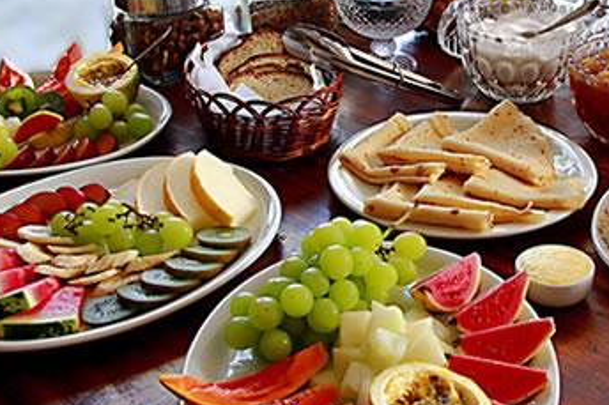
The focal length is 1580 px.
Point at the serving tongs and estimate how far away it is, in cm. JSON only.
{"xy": [358, 61], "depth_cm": 185.1}
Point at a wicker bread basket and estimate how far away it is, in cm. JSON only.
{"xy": [264, 117], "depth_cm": 166.6}
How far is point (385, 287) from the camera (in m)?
1.416
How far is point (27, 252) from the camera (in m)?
1.479
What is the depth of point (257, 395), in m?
1.345
